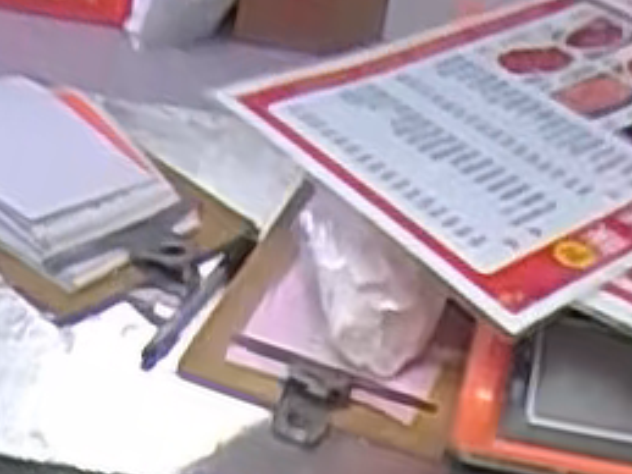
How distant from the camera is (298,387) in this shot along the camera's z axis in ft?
2.644

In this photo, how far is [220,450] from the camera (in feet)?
2.537

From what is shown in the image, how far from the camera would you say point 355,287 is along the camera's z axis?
79.6cm

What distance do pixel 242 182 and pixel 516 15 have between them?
18.8 centimetres

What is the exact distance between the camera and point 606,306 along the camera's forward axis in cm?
70.8

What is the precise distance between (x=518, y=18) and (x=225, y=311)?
238 millimetres

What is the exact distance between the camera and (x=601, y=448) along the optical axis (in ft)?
2.545

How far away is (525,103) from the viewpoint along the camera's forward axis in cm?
83.7

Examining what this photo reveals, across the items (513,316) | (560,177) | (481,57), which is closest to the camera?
(513,316)

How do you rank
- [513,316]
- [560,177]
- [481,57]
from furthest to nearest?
[481,57] → [560,177] → [513,316]

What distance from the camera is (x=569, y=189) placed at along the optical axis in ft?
2.542

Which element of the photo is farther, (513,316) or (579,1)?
(579,1)

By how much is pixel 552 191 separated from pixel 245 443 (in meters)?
0.196

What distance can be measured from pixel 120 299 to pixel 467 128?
0.207m

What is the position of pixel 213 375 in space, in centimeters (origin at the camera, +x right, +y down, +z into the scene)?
(-5.2, 7.0, 81.3)

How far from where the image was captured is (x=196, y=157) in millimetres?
960

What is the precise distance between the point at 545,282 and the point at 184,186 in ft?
0.959

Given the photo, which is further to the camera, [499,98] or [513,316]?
[499,98]

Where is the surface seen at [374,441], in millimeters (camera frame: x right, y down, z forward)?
(29, 102, 807)

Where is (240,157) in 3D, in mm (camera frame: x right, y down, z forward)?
(-46, -48, 954)

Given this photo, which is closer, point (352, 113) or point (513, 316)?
point (513, 316)

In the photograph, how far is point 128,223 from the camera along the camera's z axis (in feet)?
2.916

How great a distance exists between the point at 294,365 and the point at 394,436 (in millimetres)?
62
